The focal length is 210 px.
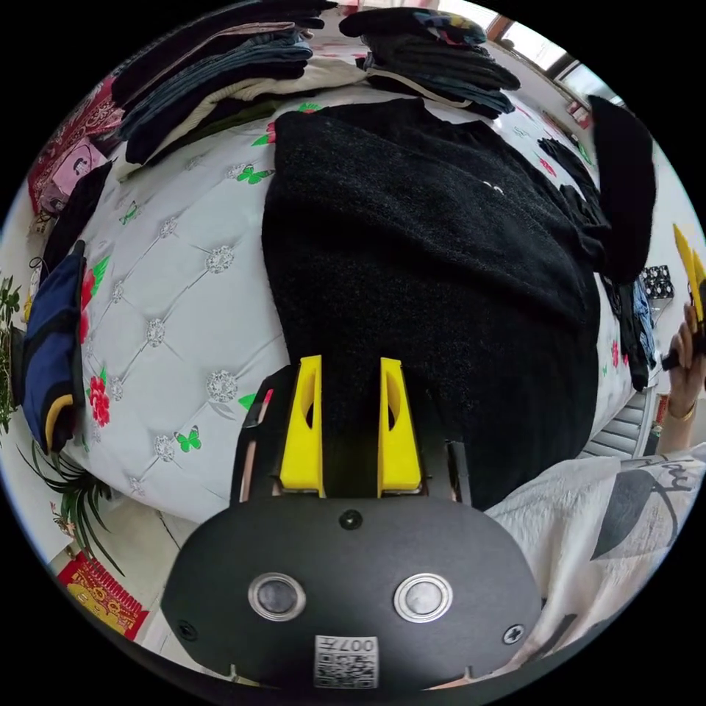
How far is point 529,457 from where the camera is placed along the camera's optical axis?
0.642 feet

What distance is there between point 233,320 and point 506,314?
30.5cm

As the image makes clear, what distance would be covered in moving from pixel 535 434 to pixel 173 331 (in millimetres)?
467

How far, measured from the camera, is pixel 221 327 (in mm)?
191

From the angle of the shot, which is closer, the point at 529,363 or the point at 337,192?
the point at 337,192

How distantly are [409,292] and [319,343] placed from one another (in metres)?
0.095

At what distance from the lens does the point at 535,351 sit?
206 mm

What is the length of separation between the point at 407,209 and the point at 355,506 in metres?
0.235

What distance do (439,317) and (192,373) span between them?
0.880 feet

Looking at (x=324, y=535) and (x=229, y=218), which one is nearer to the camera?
(x=324, y=535)

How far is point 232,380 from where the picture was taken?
19.2cm

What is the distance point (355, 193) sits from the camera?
0.523ft

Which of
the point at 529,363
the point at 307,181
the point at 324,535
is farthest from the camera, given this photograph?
the point at 529,363

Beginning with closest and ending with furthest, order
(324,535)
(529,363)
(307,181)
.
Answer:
(324,535), (307,181), (529,363)

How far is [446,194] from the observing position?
0.180 m

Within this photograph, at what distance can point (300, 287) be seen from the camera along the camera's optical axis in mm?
173

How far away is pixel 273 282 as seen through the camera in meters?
0.179

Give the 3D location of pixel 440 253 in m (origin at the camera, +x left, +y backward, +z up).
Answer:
(-0.082, -0.178, 0.103)

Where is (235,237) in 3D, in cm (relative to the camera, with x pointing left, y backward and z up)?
(14.1, -19.1, 14.1)

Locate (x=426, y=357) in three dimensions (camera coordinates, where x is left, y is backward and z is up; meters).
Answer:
(-0.065, -0.185, 0.002)

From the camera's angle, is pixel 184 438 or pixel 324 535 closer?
pixel 324 535

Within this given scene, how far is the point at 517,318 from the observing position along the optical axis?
20.3 centimetres
